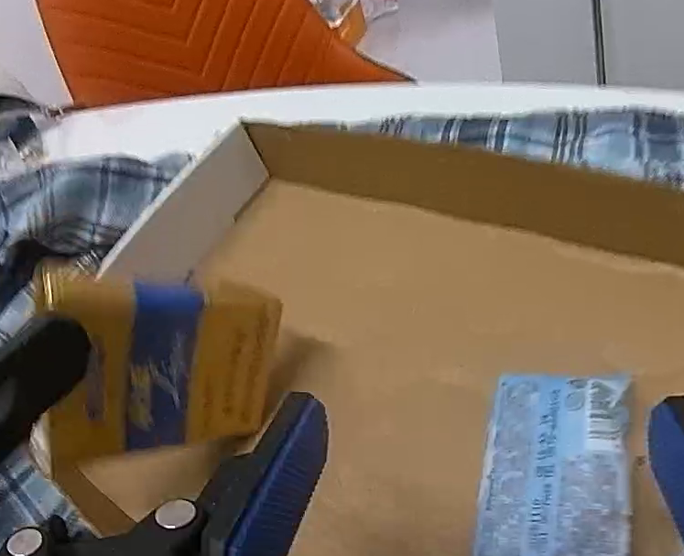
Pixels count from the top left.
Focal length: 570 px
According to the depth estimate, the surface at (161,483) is 204 mm from the camera.
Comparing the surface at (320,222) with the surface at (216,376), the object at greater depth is the surface at (320,222).
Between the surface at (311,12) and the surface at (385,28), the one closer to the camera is the surface at (311,12).
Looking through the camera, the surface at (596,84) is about 1218 mm away.
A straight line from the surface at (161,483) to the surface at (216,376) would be 58 mm long.
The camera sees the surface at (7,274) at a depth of 279 mm.
